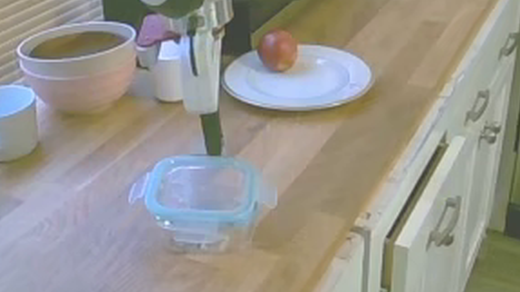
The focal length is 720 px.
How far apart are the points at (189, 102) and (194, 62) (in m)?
0.05
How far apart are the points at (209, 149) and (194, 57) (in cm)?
18.4
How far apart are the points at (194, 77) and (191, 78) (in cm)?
0.4
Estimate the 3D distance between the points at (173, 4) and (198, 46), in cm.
11.0
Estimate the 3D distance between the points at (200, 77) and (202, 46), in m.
0.03
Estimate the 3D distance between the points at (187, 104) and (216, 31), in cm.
10.1
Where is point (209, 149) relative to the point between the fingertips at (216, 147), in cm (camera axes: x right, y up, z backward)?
-0.9, -0.2, 0.8
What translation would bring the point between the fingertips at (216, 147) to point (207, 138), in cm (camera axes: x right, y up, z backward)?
-1.2, 1.3, 1.7
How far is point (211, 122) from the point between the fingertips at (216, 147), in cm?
4.7
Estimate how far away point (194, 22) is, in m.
0.79
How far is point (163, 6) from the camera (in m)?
0.68
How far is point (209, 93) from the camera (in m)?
0.78
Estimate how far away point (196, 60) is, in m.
0.77
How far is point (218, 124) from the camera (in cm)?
88.7
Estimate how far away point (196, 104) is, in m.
0.78
